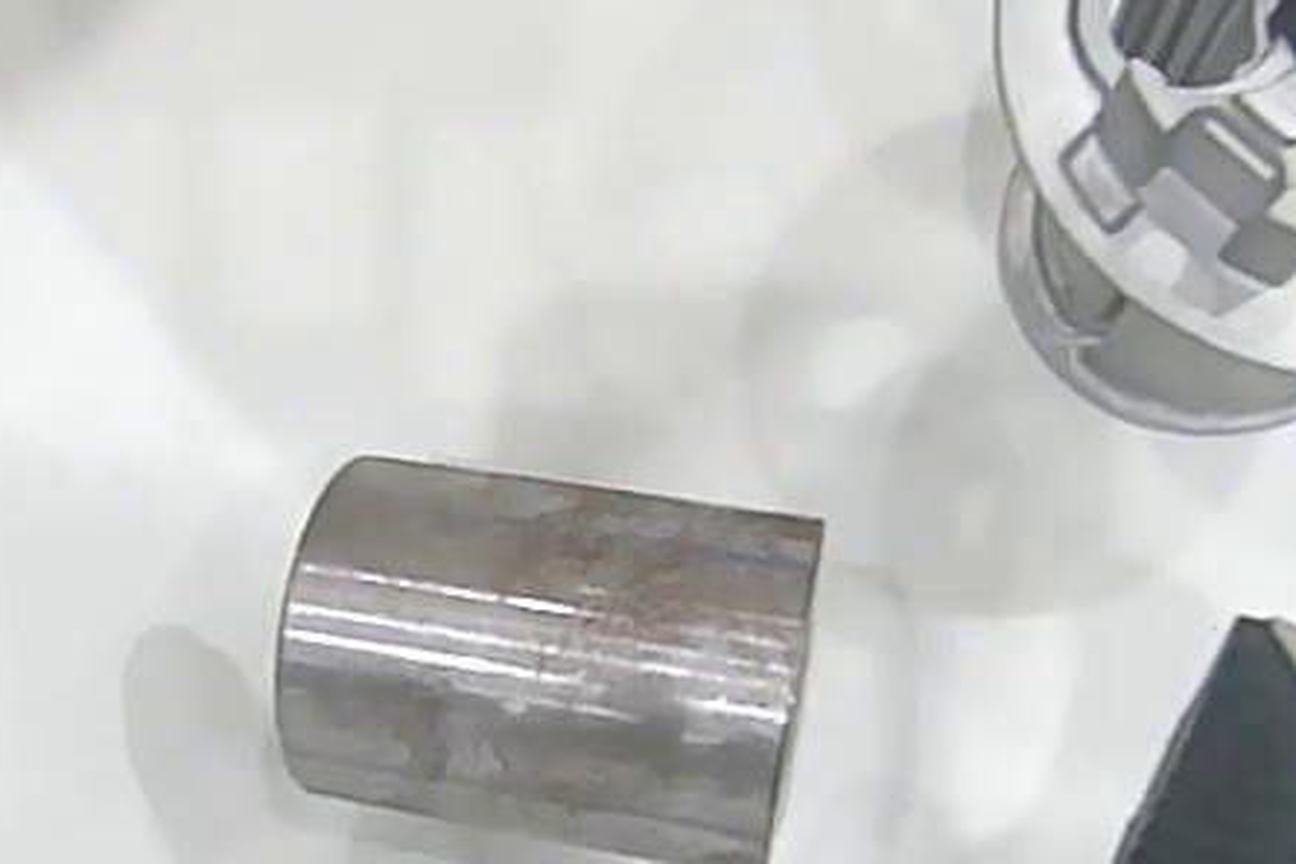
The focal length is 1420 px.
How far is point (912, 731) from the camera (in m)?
0.163
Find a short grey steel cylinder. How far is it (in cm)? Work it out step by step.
Pixel: (488, 652)
Opposite edges: (285, 609), (799, 703)
Apparent size = sqrt((799 - 285)^2 + (703 - 609)^2) = 523 px
Real size: about 5.0 cm
Distance from the camera = focal length * real size / apparent size = 1420 * 5.0 / 523 = 13.6 cm
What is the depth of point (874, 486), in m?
0.164
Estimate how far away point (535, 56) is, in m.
0.175
